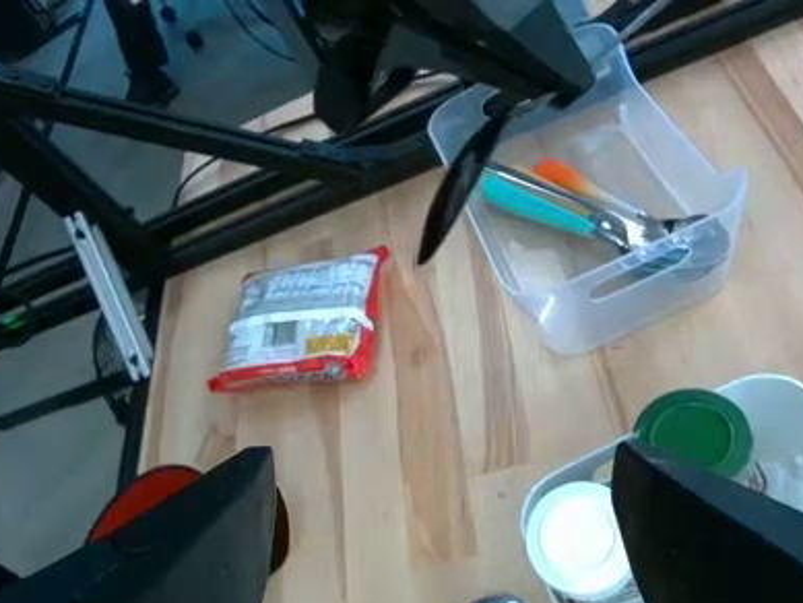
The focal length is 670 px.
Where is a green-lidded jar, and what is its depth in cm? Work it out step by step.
Position in the image: (692, 432)
Endpoints: (649, 407), (752, 447)
Size in pixels = sqrt((752 - 649)^2 + (447 - 407)^2) = 110 px
Actual size: about 4.0 cm
Depth = focal length * actual size / size in pixels = 670 * 4.0 / 110 = 24.4 cm
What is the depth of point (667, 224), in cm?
43.7
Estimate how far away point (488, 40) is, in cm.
24.6
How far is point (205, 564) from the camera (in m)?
0.075
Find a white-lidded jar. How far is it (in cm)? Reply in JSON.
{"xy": [579, 535], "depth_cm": 26.1}
